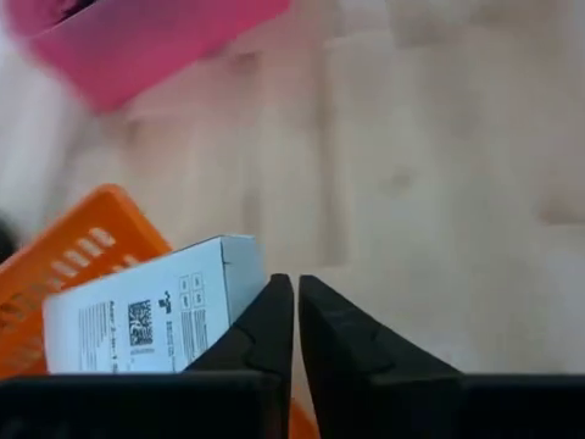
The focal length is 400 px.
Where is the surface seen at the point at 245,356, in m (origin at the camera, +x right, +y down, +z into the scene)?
(-0.008, 0.022, 0.062)

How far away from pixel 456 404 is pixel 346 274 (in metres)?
0.186

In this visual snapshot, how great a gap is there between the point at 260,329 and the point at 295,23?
32.3 cm

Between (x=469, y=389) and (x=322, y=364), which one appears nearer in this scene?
(x=469, y=389)

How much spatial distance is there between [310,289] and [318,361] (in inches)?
0.70

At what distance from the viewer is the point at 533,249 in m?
0.219

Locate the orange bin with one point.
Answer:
(1,318)

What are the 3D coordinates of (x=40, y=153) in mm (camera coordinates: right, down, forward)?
(-202, -54, 300)

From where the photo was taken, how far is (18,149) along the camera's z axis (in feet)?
1.008

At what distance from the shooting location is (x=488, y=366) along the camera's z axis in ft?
0.621

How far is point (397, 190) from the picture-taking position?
0.245 metres

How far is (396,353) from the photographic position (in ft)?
0.214

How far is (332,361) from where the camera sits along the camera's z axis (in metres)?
0.073

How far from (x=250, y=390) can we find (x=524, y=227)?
0.758 feet

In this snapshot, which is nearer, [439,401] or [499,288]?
[439,401]

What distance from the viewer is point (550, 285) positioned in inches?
8.19

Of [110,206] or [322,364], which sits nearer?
[322,364]

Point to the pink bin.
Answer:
(134,44)

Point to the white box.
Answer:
(160,314)

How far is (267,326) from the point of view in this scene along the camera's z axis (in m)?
0.073
